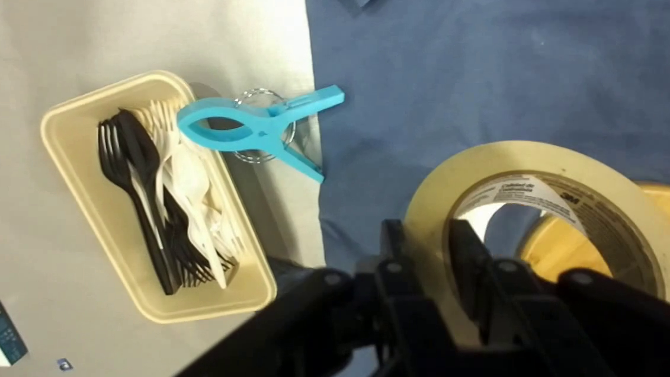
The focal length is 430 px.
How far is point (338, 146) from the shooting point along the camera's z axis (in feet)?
1.177

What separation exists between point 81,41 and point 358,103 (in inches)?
9.57

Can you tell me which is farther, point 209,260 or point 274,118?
point 209,260

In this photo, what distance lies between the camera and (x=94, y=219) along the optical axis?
0.392 m

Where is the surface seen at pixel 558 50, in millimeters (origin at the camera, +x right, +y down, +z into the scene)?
(153, -94, 295)

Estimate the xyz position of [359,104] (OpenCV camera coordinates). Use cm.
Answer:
(1.9, -6.6, 34.2)

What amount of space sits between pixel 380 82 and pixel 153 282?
29.2 cm

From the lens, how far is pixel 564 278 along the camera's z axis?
120 mm

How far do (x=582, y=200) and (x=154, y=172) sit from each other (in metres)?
0.337

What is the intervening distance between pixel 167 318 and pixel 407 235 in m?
0.337

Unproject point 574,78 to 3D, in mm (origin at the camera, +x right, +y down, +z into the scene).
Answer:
(166, -76, 299)

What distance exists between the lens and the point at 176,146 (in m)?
0.380

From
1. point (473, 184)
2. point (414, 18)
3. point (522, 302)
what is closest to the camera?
point (522, 302)

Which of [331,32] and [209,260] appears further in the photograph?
[209,260]

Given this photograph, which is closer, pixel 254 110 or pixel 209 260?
pixel 254 110

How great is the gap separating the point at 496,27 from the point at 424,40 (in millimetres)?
49

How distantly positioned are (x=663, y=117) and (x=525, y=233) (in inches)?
4.86

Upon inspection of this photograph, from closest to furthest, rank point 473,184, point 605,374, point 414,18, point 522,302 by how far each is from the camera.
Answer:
point 605,374 < point 522,302 < point 473,184 < point 414,18

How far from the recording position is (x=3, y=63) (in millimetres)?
399

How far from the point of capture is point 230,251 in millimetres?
405

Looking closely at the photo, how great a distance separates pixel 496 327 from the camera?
11.8 cm

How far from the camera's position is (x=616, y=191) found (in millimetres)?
164

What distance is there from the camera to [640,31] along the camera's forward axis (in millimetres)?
280
